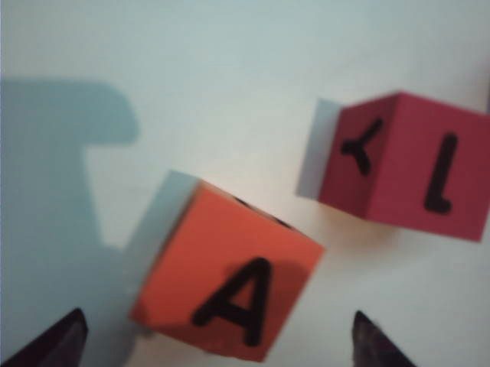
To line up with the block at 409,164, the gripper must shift right.
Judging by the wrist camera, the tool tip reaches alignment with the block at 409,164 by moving up.
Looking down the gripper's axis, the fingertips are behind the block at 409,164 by 56 mm.
